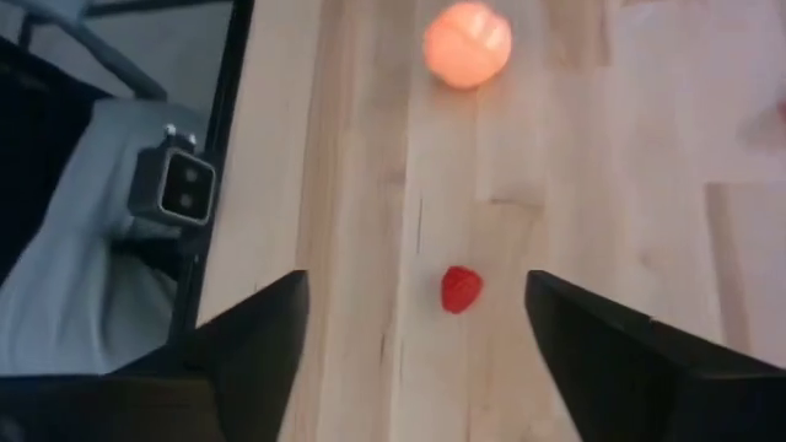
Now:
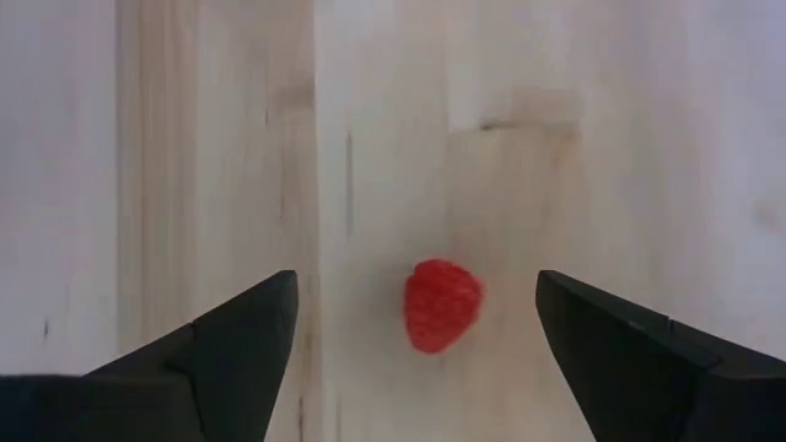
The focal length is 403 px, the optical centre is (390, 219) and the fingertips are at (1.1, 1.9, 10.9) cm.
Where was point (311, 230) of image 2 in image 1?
[397, 248]
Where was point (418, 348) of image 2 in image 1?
[446, 311]
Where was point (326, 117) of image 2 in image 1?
[410, 189]
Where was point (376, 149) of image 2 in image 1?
[435, 207]
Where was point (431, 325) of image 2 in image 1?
[454, 297]
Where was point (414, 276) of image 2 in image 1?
[447, 273]
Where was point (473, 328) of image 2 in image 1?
[476, 302]
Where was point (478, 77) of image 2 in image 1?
[492, 174]
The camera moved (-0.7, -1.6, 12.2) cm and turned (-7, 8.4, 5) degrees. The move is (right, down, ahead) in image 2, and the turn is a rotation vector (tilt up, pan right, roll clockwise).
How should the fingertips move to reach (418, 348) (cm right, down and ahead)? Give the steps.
Match in image 1: (446, 311)
Lens distortion: small
Corrected for the turn = (446, 311) rotated by (7, -8.4, -5) degrees = (392, 257)
Disparity in y = 257 - 348 = -91 px
Pixels from centre = 257 - 219 = 38 px
Depth = (focal length * move down - pixels from centre * move ahead) / disparity = (403 * (-1.6) - 38 * 12.2) / (-91) = (-644.8 - 463.6) / (-91) = -1108.4 / (-91) = 12.2 cm
Right of the camera = (x - centre x) * depth / focal length = (418 - 390) * 12.2 / 403 = 0.8 cm
Down from the camera = (y - centre y) * depth / focal length = (348 - 219) * 12.2 / 403 = 3.9 cm
Offset = (right, down, depth) - fingertips = (0.8, 3.9, 12.2) - (1.1, 1.9, 10.9) = (-0.3, 2.0, 1.3) cm
Between the fingers? no
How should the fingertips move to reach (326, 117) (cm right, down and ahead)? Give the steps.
Match in image 1: (410, 189)
Lens distortion: small
Corrected for the turn = (410, 189) rotated by (7, -8.4, -5) degrees = (346, 139)
Disparity in y = 139 - 117 = 22 px
Pixels from centre = 139 - 219 = -80 px
Depth = (focal length * move down - pixels from centre * move ahead) / disparity = (403 * (-1.6) - (-80) * 12.2) / 22 = (-644.8 - (-976)) / 22 = 331.2 / 22 = 15.1 cm
Right of the camera = (x - centre x) * depth / focal length = (326 - 390) * 15.1 / 403 = -2.4 cm
Down from the camera = (y - centre y) * depth / focal length = (117 - 219) * 15.1 / 403 = -3.8 cm
Offset = (right, down, depth) - fingertips = (-2.4, -3.8, 15.1) - (1.1, 1.9, 10.9) = (-3.5, -5.7, 4.2) cm
Between the fingers? no
